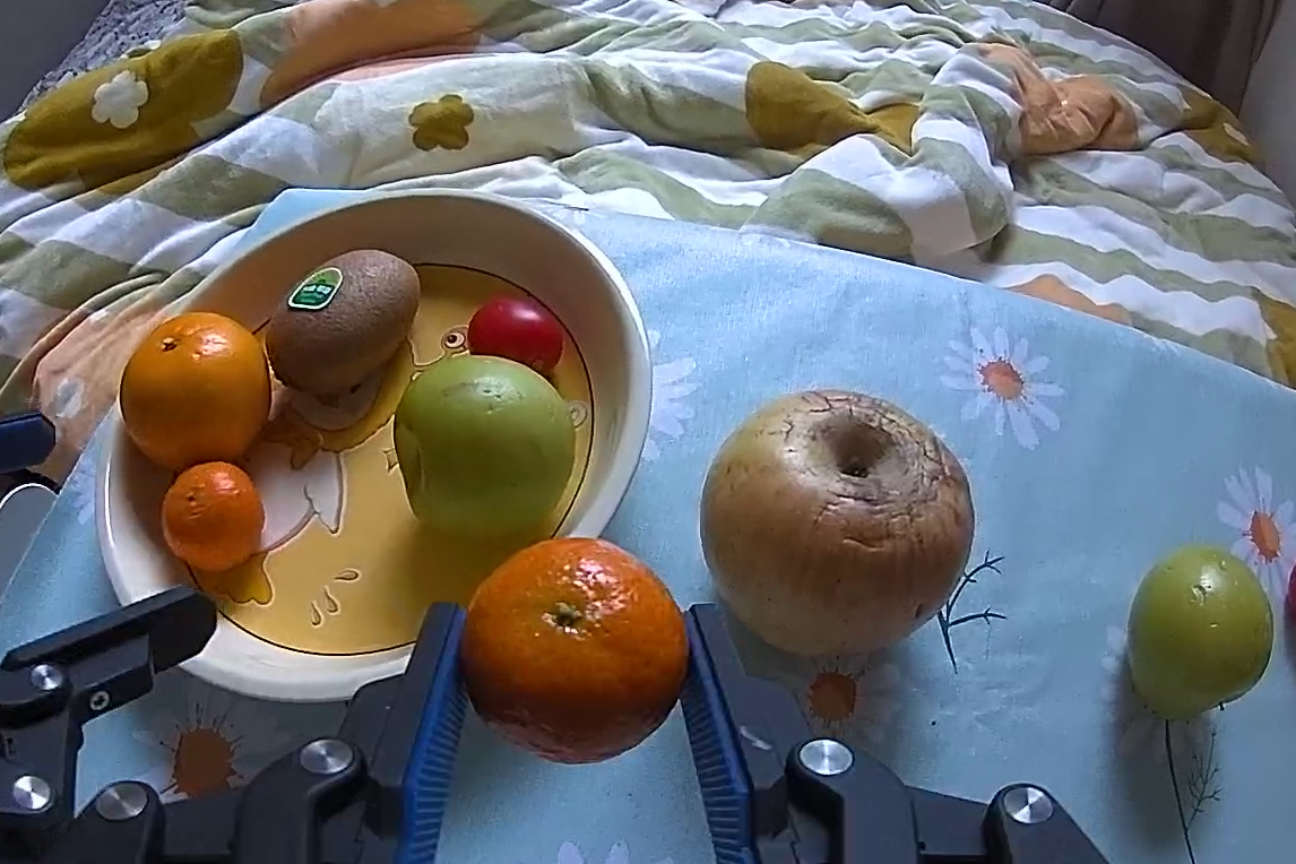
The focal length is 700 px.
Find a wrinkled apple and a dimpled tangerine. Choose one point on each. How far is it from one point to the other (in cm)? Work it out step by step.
Wrinkled apple: pixel (839, 523), depth ≈ 14.5 cm
Dimpled tangerine: pixel (576, 647), depth ≈ 10.4 cm
Difference across the image ≈ 6.0 cm
Depth difference = 14.5 − 10.4 = 4.1 cm
Distance = √(difference across the image² + depth difference²) = √(6.0² + 4.1²) = 7.3 cm
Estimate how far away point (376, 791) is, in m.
0.07
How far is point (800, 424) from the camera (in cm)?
16.5
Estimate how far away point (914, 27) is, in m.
0.69
